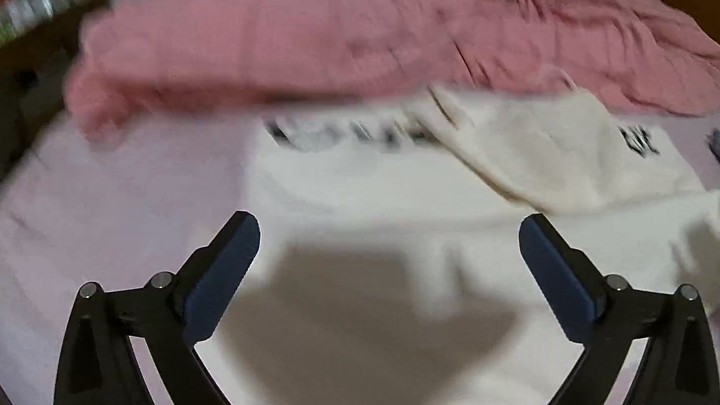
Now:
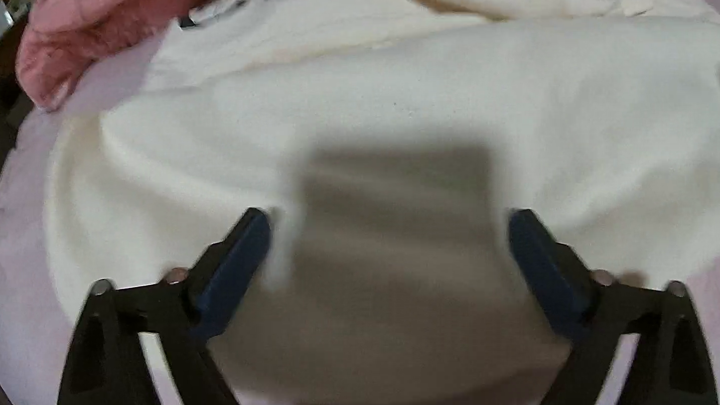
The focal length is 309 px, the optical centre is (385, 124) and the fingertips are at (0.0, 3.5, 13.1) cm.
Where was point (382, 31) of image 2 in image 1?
[467, 211]
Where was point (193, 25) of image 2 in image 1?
[286, 140]
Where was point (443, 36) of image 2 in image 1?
[513, 231]
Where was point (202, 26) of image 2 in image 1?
[297, 147]
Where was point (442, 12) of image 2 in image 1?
[502, 196]
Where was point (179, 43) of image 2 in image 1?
[273, 155]
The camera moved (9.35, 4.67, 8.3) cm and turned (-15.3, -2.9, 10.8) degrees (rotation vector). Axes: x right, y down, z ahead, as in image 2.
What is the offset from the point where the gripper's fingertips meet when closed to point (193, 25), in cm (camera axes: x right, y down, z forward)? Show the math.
In image 1: (286, 140)
Lens distortion: too large to triangulate
Depth by eye ≈ 25.6 cm
Right of the camera ≈ -19.4 cm
Down from the camera ≈ -10.0 cm
Offset = (right, down, depth) - fingertips = (-19.4, -10.0, 25.6) - (0.0, 3.5, 13.1) = (-19.4, -13.5, 12.5) cm
If I closed now, would that point be between the fingertips? no
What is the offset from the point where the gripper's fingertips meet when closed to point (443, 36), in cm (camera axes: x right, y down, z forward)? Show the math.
In image 1: (513, 231)
Lens distortion: too large to triangulate
Depth by eye ≈ 14.1 cm
Right of the camera ≈ 2.8 cm
Down from the camera ≈ -4.2 cm
Offset = (right, down, depth) - fingertips = (2.8, -4.2, 14.1) - (0.0, 3.5, 13.1) = (2.8, -7.7, 1.0) cm
If I closed now, would that point be between the fingertips? no
